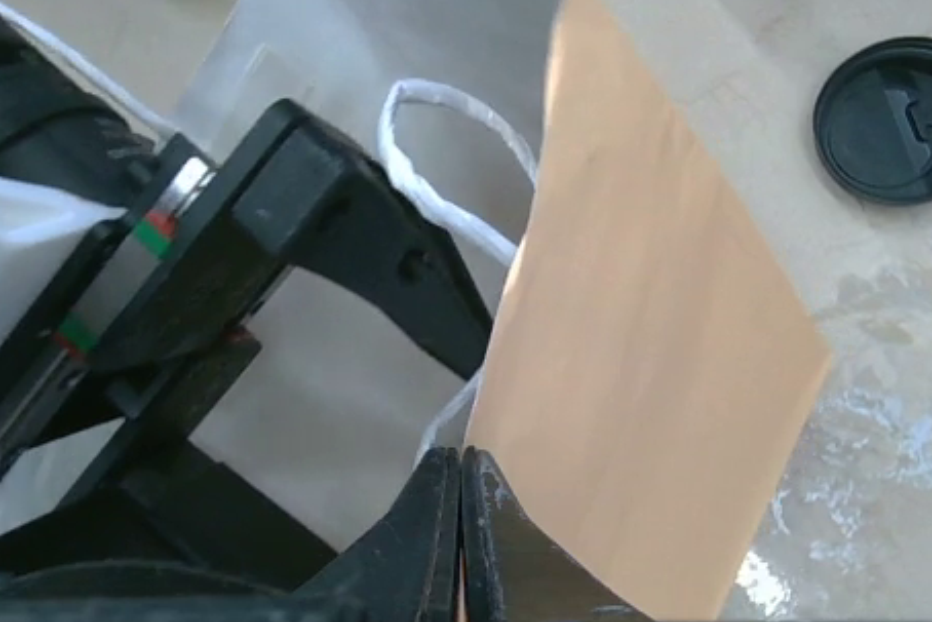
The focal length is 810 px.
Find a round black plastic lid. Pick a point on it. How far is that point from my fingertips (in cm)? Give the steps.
Where the fingertips would meet: pixel (462, 467), depth ≈ 14.9 cm
Round black plastic lid: pixel (908, 111), depth ≈ 43.5 cm
Forward = object depth - fingertip depth = 43.5 - 14.9 = 28.6 cm
Right of the fingertips ≈ 24.0 cm
Down from the fingertips ≈ -15.8 cm
Total distance = sqrt(forward^2 + right^2 + down^2) = sqrt(28.6^2 + 24.0^2 + (-15.8)^2) = 40.5 cm
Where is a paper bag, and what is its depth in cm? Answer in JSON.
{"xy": [629, 469], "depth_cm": 18.7}
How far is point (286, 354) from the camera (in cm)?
45.4
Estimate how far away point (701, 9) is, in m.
0.467
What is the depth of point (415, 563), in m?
0.090
